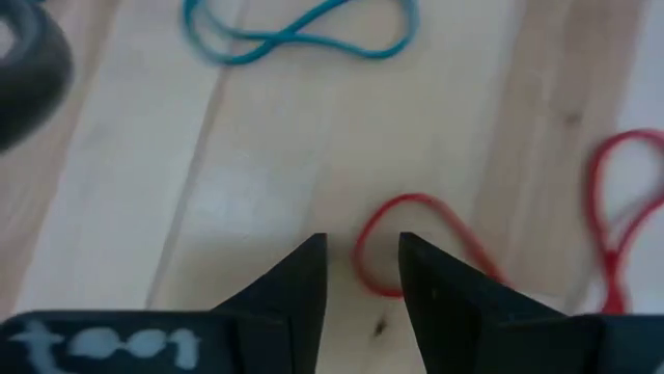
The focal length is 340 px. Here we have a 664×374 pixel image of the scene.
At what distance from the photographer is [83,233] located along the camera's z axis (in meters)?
0.109

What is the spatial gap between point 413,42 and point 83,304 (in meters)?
0.136

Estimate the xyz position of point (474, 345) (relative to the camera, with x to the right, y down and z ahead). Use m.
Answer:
(0.026, 0.029, 0.062)

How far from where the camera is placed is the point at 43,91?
0.368 feet

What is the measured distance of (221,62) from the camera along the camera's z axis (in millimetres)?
109

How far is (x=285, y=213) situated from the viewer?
0.348ft

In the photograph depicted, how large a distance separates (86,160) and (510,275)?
5.55 inches

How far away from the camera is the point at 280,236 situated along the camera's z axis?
106mm

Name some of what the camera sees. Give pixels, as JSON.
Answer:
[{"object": "red rubber band", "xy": [420, 197]}]

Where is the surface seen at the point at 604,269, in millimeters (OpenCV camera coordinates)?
(82, 24, 100)

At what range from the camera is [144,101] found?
0.361 ft

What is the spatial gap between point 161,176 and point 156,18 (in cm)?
5.3

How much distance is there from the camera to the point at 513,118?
10.4 cm

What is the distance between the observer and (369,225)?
105 mm

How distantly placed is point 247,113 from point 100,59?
0.178 ft
